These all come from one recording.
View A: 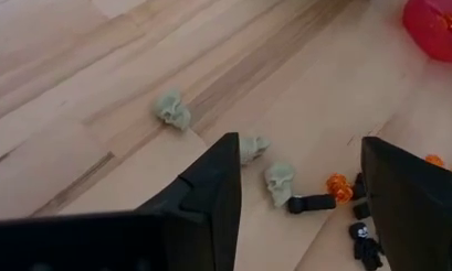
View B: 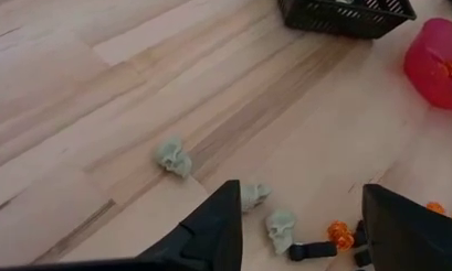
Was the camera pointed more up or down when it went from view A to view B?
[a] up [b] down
a
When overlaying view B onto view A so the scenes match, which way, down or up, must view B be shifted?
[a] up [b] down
a
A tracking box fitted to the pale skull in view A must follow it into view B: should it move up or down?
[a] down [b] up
a
